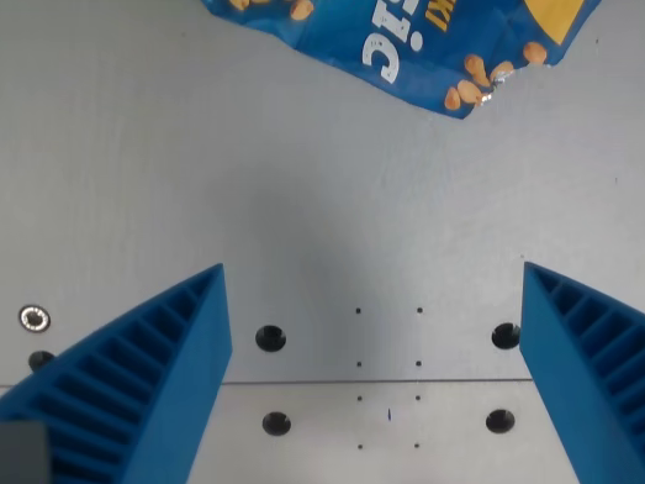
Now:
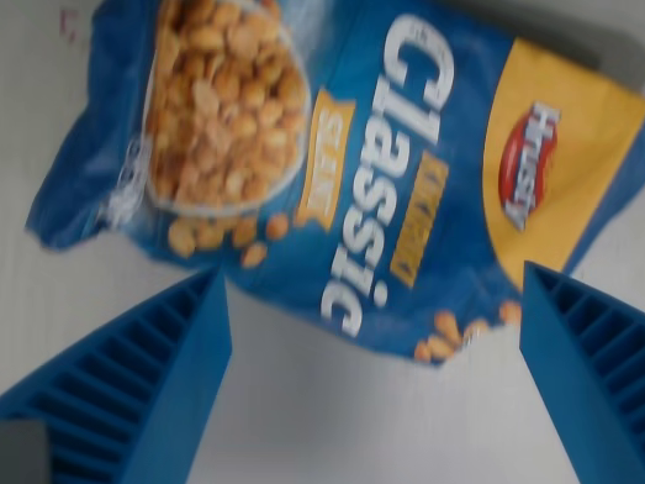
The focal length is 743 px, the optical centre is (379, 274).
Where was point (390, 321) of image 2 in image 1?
[424, 70]
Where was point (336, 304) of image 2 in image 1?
[375, 53]
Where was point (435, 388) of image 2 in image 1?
[461, 154]
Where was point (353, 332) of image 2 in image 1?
[390, 79]
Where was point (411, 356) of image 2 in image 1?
[442, 104]
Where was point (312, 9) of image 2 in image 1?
out of view
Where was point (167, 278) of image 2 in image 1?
[223, 36]
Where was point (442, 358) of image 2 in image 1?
[470, 104]
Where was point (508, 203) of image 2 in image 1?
out of view
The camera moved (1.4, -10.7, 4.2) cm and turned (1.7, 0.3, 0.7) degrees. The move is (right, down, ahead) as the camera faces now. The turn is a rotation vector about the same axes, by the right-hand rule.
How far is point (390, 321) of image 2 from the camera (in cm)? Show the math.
In image 1: (424, 70)
Lens distortion: small
With the camera's turn undone = (424, 70) rotated by (-1.7, -0.3, -0.7) degrees = (417, 93)
Parallax in y = 93 - 321 = -228 px
Pixels from centre = 93 - 274 = -181 px
Depth = (focal length × move down - pixels from centre × move ahead) / parallax = (743 × (-10.7) - (-181) × 4.2) / (-228) = (-7950.1 - (-760.2)) / (-228) = -7189.9 / (-228) = 31.5 cm
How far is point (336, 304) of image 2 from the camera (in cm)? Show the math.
In image 1: (375, 53)
Lens distortion: small
With the camera's turn undone = (375, 53) rotated by (-1.7, -0.3, -0.7) degrees = (369, 77)
Parallax in y = 77 - 304 = -227 px
Pixels from centre = 77 - 274 = -197 px
Depth = (focal length × move down - pixels from centre × move ahead) / parallax = (743 × (-10.7) - (-197) × 4.2) / (-227) = (-7950.1 - (-827.4)) / (-227) = -7122.7 / (-227) = 31.4 cm
